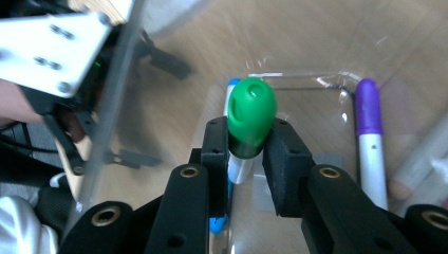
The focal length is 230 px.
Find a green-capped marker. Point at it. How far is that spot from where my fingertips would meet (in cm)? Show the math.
Where the fingertips would meet: at (241, 140), depth ≈ 11.2 cm
Green-capped marker: at (253, 103), depth ≈ 8.5 cm
Forward = object depth - fingertip depth = 8.5 - 11.2 = -2.7 cm
Right of the fingertips ≈ 0.2 cm
Down from the fingertips ≈ -1.5 cm
Total distance = sqrt(forward^2 + right^2 + down^2) = sqrt((-2.7)^2 + 0.2^2 + (-1.5)^2) = 3.1 cm
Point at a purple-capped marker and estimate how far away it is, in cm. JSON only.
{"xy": [369, 126], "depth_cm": 17.1}
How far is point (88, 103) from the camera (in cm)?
19.0
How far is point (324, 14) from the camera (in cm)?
22.8
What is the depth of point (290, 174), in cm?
7.6
